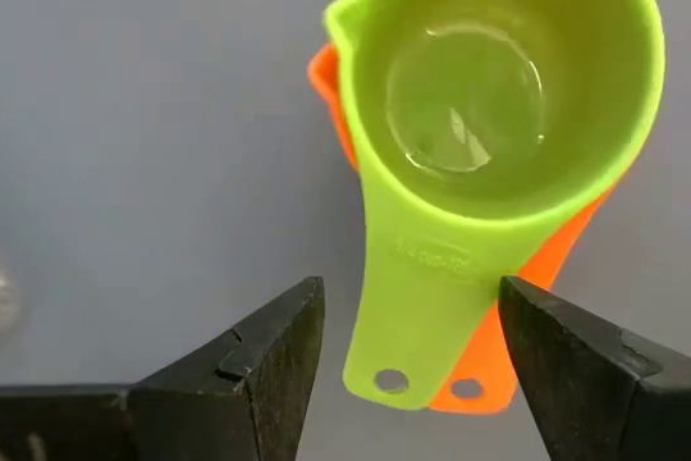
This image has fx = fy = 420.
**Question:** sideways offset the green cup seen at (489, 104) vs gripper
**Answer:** Best guess: 2.5 cm right.

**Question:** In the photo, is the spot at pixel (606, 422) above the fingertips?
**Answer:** No.

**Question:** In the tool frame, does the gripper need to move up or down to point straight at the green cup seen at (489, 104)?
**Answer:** Move the gripper up.

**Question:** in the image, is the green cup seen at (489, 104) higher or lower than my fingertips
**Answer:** The green cup seen at (489, 104) is higher in the image.

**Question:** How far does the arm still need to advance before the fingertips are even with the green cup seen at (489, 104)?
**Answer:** 5.0 cm ahead.

